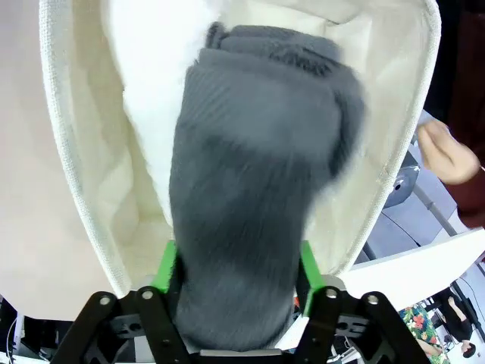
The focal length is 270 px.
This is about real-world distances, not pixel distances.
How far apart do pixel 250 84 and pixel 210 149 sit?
0.030 metres

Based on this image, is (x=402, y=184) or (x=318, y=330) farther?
(x=402, y=184)

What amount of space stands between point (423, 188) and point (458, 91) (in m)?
1.209

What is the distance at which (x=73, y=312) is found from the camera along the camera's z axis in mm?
418

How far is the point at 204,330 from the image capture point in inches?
4.96

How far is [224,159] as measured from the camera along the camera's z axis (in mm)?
107

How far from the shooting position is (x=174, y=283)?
4.46 inches

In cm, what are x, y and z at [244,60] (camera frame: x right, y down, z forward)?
(0.0, -5.0, 10.1)

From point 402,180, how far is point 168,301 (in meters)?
1.297

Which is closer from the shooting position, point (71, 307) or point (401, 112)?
point (401, 112)

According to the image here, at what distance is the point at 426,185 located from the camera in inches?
50.62

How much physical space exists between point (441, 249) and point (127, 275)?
87.4cm

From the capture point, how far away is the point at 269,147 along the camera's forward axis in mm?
103

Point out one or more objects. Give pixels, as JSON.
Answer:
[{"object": "white towel", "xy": [156, 90]}]

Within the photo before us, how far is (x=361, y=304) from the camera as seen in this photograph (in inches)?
3.77

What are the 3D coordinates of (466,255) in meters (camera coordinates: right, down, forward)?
(0.970, 0.297, 0.890)

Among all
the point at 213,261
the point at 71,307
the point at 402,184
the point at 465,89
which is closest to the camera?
the point at 213,261

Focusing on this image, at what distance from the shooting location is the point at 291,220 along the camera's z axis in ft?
0.374
